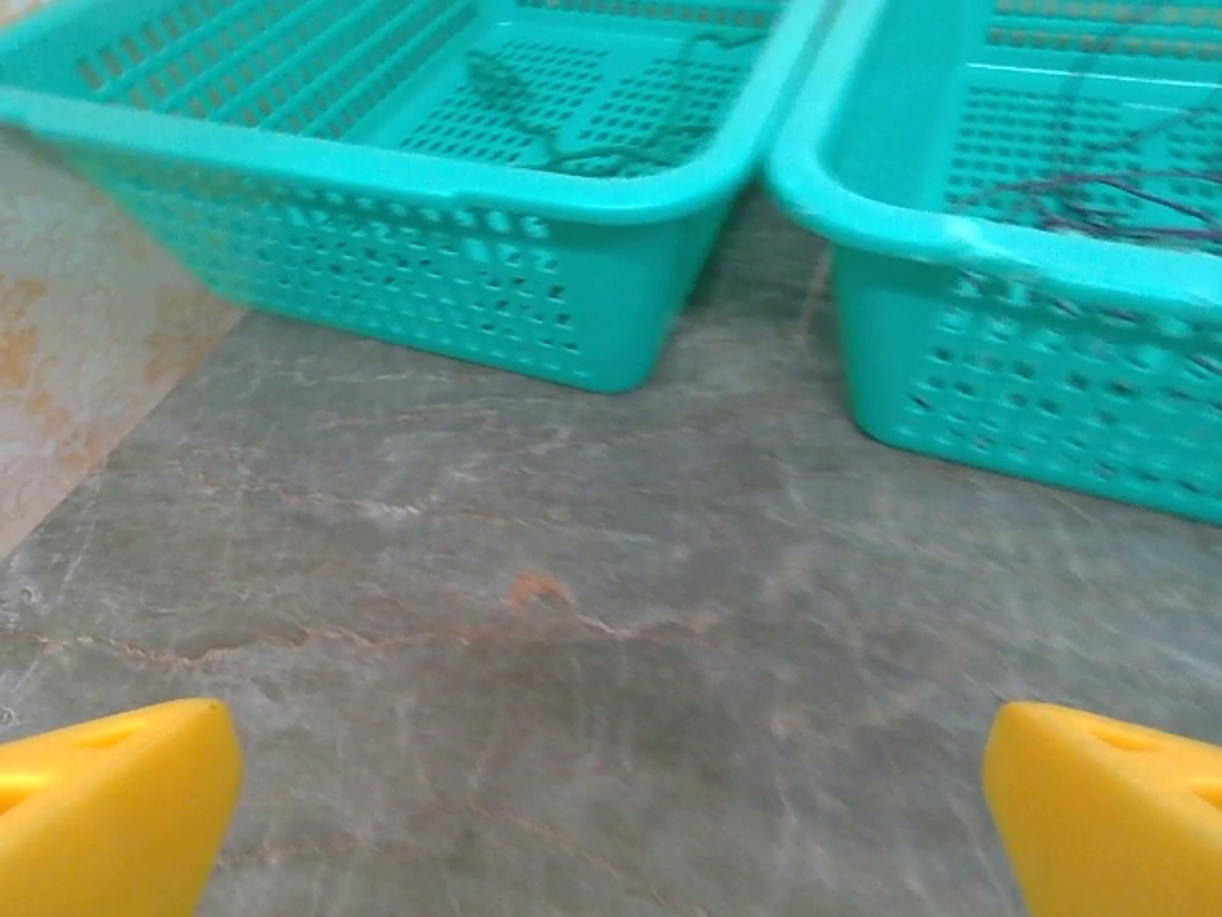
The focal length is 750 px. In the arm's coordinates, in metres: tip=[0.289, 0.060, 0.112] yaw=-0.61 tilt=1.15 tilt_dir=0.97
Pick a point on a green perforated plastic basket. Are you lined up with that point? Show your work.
Green perforated plastic basket: pixel (329, 153)
Where the gripper would land if lowered vertically: (626, 897)
Offset right in the picture ~ -0.072 m
Offset up in the picture ~ 0.146 m
Picture right, in the arm's axes = (cos(yaw), sin(yaw)) = (cos(-0.61), sin(-0.61)) = (0.820, -0.573)
Picture up, in the arm's axes = (-sin(yaw), cos(yaw)) = (0.573, 0.820)
Move = offset right * picture right + offset up * picture up = -0.072 * (0.820, -0.573) + 0.146 * (0.573, 0.820) = (0.025, 0.161) m
Target = tip + move = (0.289, 0.060) + (0.025, 0.161) = (0.314, 0.221) m
Length of the move = sqrt(0.025**2 + 0.161**2) = 0.163 m
Lined up (within 0.02 m)? 0.163 >= 0.02, so no
